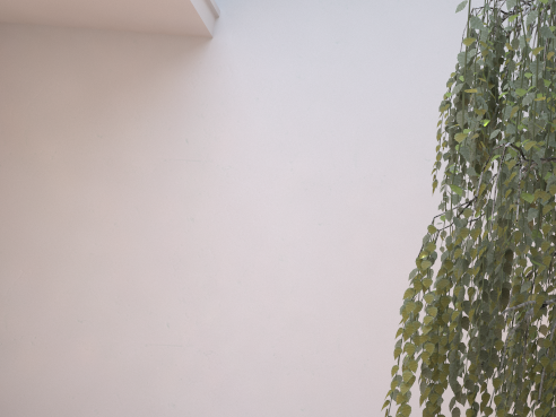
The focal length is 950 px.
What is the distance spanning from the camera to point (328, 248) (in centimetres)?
455

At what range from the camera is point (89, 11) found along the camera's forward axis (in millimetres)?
4740

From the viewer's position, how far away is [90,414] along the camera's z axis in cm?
457

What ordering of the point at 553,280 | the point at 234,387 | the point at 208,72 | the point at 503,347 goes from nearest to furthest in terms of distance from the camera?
the point at 503,347 → the point at 553,280 → the point at 234,387 → the point at 208,72

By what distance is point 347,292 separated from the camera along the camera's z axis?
4.49 m

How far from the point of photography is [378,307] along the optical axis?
446cm

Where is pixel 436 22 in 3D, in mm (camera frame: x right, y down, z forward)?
(741, -891, 4691)

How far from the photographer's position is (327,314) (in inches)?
177

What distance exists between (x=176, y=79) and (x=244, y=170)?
21.5 inches

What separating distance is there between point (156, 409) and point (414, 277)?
3129mm

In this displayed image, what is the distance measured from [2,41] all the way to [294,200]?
5.20 feet

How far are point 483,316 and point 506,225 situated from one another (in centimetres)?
16

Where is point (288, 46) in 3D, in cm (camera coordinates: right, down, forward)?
(4, -76, 478)

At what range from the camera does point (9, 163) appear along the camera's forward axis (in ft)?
16.0

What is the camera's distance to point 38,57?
4.96 m

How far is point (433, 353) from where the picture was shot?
168 cm

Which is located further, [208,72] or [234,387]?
[208,72]

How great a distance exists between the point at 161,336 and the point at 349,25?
5.62 ft

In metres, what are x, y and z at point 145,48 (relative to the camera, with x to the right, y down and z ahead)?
(-0.62, -0.74, 4.89)

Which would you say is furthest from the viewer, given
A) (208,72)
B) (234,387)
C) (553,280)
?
(208,72)

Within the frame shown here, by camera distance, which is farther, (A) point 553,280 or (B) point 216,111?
(B) point 216,111

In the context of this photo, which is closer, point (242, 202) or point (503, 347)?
point (503, 347)

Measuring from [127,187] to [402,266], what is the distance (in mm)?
1357
